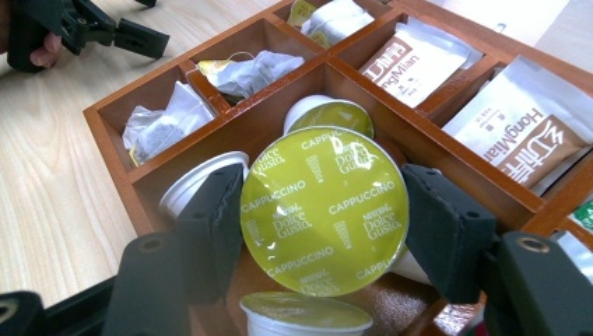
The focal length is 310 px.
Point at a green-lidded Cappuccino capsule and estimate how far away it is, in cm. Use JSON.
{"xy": [322, 210], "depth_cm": 8.7}
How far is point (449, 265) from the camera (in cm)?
7.2
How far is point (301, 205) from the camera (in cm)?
8.7
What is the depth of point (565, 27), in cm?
23.0
